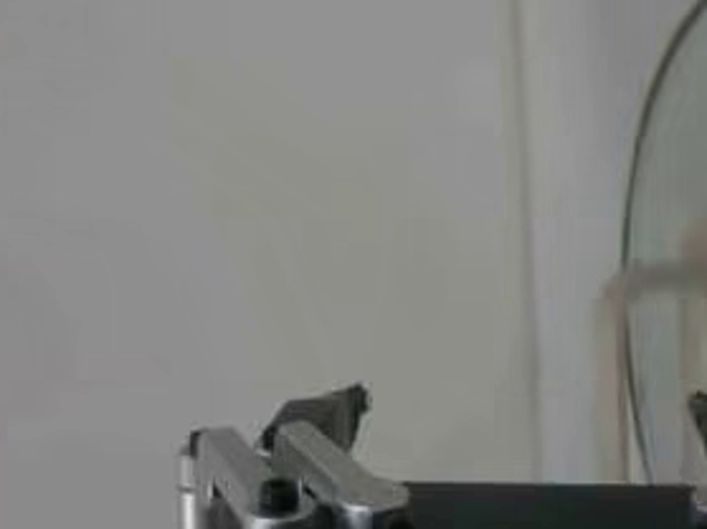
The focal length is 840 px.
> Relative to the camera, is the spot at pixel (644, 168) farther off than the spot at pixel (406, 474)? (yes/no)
no
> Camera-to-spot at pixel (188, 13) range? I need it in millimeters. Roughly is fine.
554 mm
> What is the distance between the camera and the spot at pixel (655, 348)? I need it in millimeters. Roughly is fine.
377 mm
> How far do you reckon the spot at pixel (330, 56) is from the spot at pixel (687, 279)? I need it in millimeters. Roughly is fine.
358 mm
